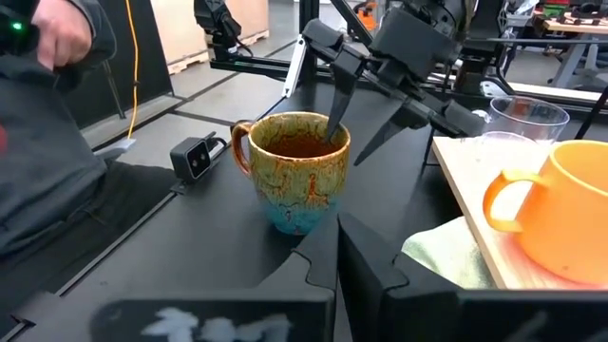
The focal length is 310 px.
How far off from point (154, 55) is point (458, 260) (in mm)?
3207

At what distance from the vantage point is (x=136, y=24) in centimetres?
258.7

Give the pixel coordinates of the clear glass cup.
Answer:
(527, 120)

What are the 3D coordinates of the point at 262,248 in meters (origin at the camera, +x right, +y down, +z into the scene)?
(-0.047, 0.082, 0.337)

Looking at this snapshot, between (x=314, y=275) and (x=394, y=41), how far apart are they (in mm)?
249

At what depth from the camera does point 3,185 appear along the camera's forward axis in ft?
1.81

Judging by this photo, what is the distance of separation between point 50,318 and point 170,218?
0.14 meters

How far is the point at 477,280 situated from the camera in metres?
0.27

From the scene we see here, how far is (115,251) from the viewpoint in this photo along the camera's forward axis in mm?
332

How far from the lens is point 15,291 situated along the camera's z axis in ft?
1.76

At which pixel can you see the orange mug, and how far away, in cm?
(561,214), 22.5 cm

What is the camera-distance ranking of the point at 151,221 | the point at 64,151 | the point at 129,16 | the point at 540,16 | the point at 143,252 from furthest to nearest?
the point at 129,16
the point at 540,16
the point at 64,151
the point at 151,221
the point at 143,252

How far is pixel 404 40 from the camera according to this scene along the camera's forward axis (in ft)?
0.84

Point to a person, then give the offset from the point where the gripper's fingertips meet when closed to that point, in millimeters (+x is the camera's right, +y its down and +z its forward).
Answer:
[47, 142], offset (-531, -81, 506)

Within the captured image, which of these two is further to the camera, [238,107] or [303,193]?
[238,107]

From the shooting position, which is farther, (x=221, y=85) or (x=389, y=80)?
(x=221, y=85)

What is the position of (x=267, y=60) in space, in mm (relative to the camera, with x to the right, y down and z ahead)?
(-103, -305, 826)

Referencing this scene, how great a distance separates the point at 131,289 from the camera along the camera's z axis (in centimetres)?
29.5

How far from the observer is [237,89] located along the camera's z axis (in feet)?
10.69

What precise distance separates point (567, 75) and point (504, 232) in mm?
2865
